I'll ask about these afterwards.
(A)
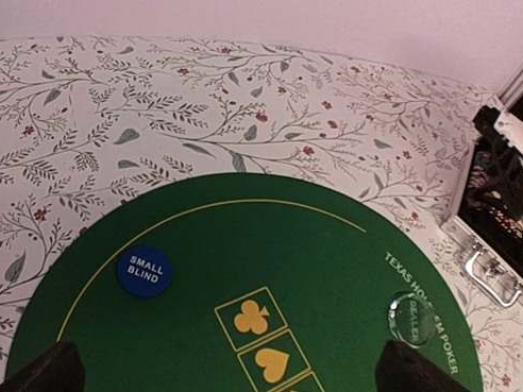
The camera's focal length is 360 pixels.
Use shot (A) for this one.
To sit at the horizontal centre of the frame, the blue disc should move right.
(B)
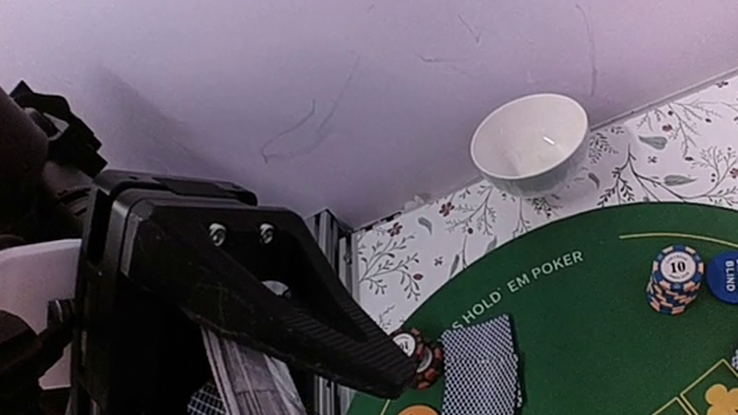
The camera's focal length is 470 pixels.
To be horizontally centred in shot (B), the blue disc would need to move left.
